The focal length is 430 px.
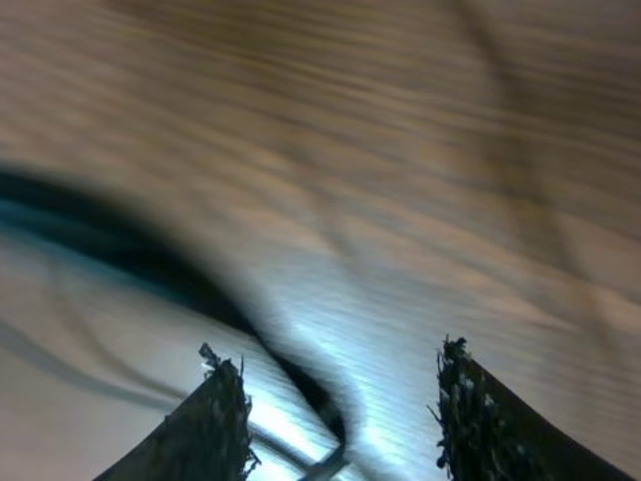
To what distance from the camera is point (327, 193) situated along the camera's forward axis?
0.734 feet

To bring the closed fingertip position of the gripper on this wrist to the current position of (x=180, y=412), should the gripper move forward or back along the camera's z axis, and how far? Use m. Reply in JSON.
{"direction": "back", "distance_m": 0.020}

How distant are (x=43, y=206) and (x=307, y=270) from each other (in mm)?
179

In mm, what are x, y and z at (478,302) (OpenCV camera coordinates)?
(76, 30, 205)

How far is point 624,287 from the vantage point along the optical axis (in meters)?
0.19

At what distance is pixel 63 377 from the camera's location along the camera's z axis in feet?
0.91

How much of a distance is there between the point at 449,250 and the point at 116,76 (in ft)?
0.70

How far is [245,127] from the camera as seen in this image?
0.23m

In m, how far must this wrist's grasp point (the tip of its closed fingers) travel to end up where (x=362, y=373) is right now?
0.13

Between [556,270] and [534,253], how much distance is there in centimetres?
1.2

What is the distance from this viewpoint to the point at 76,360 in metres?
0.27

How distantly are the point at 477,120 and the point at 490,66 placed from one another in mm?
26

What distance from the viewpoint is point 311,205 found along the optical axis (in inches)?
8.91

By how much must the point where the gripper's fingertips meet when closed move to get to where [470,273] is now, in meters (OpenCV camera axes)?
(0.070, -0.019, 0.110)

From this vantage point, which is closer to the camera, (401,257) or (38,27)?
(401,257)

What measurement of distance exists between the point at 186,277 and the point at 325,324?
85mm

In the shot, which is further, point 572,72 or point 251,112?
point 251,112

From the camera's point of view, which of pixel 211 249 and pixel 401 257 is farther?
pixel 211 249

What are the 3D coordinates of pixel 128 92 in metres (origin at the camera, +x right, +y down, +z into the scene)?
(-0.112, -0.087, 0.255)

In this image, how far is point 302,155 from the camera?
8.92 inches

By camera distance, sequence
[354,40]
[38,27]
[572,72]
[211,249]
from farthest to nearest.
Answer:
[38,27], [211,249], [354,40], [572,72]

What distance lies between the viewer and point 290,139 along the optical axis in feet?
0.75

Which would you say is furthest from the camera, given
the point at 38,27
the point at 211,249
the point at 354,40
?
the point at 38,27

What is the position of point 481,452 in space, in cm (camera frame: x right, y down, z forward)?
(2.3, 3.0, 6.1)

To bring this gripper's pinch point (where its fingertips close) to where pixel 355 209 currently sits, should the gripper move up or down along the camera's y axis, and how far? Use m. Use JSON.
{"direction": "up", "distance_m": 0.050}

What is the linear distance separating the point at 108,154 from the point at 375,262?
0.17m

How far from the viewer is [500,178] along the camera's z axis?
0.656 ft
